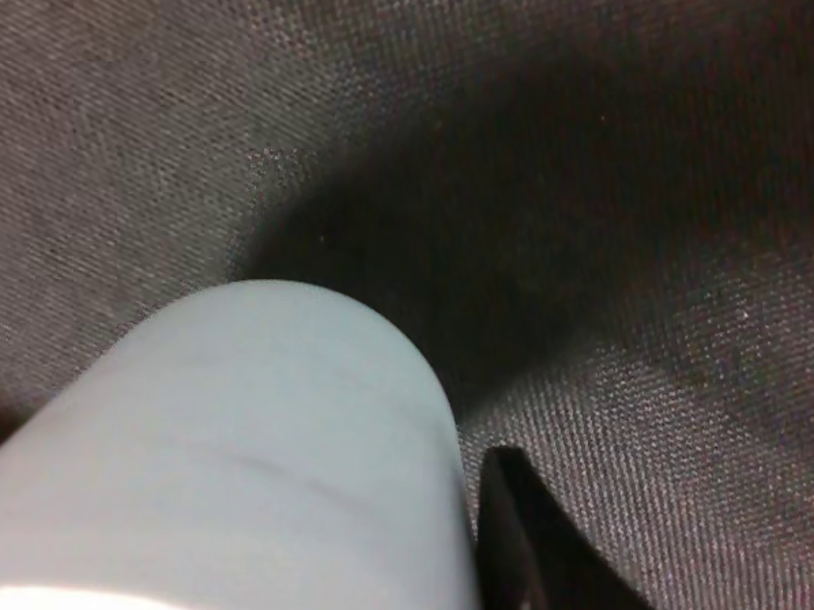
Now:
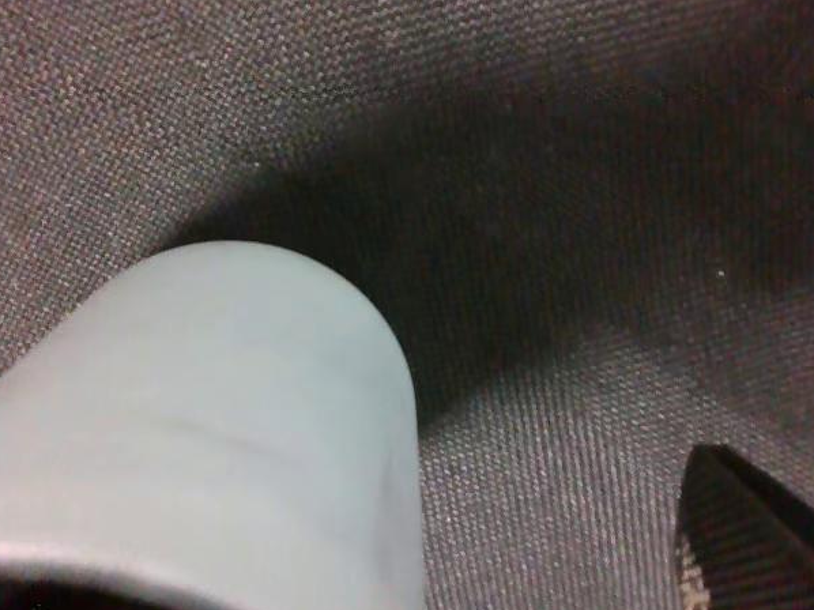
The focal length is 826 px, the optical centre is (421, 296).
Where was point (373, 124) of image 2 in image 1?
[422, 198]
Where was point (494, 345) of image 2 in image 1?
[539, 388]
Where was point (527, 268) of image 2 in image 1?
[566, 318]
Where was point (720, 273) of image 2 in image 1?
[744, 315]
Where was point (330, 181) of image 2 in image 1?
[386, 249]
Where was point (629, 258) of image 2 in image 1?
[659, 305]
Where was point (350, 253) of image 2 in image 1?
[406, 311]
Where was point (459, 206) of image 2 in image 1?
[501, 265]
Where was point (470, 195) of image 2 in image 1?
[511, 255]
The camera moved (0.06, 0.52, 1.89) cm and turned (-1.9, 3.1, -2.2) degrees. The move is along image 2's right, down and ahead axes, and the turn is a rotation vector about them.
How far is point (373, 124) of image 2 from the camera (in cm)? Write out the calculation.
Match in image 1: (422, 198)
Lens distortion: small
With the camera's turn undone = (422, 198) rotated by (1.9, -3.1, 2.2) degrees = (381, 169)
Parallax in y = 169 − 124 = 45 px
Pixels from centre = 169 − 296 = -127 px
Depth = (focal length × move down − pixels from centre × move ahead) / parallax = (826 × 0.52 − (-127) × 1.89) / 45 = (429.52 − (-240.03)) / 45 = 669.55 / 45 = 14.9 cm
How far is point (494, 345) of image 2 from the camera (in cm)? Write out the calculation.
Match in image 1: (539, 388)
Lens distortion: small
With the camera's turn undone = (539, 388) rotated by (1.9, -3.1, 2.2) degrees = (490, 363)
Parallax in y = 363 − 345 = 18 px
Pixels from centre = 363 − 296 = 67 px
Depth = (focal length × move down − pixels from centre × move ahead) / parallax = (826 × 0.52 − 67 × 1.89) / 18 = (429.52 − 126.63) / 18 = 302.89 / 18 = 16.8 cm
